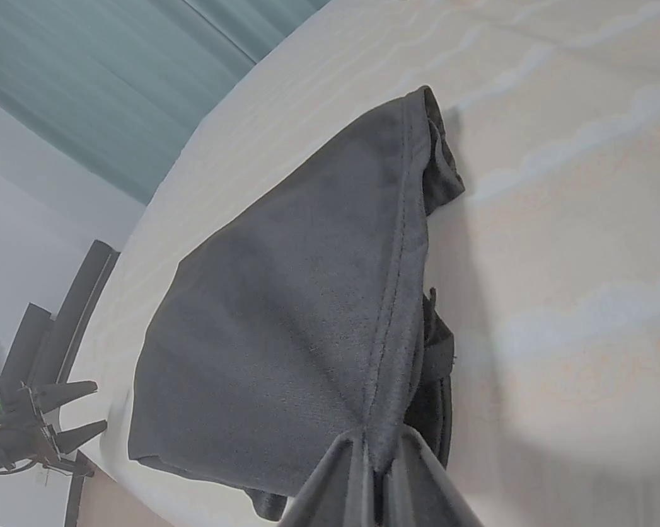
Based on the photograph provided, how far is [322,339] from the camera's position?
0.133 m

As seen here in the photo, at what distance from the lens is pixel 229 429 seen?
150 millimetres

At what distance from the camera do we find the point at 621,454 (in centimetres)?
5.8

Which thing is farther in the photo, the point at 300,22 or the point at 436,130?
the point at 300,22

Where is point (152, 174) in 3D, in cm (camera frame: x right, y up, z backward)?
(-135.7, 66.2, -229.7)

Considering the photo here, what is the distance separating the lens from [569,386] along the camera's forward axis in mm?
77

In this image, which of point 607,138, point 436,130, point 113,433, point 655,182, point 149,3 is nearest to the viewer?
point 655,182

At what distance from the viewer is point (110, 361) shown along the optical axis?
50.9 centimetres

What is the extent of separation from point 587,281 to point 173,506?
28.8 centimetres

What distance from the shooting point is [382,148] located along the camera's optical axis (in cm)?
17.0

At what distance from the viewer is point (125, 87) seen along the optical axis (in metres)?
1.690

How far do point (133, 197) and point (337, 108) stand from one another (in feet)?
9.060

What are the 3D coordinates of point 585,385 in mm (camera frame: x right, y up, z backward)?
(73, -36, -74)

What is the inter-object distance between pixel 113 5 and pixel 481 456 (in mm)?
2188

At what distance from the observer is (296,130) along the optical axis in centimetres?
36.3

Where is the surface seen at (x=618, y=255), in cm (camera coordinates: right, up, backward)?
(9.3, 0.3, -8.2)

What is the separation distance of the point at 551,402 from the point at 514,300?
38 millimetres

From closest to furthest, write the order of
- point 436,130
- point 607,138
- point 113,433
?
point 607,138 < point 436,130 < point 113,433

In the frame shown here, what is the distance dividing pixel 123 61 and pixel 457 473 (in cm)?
227.7

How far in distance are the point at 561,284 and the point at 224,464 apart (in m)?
0.168

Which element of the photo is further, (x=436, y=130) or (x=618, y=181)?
(x=436, y=130)

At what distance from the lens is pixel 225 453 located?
0.479 ft

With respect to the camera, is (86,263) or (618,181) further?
(86,263)
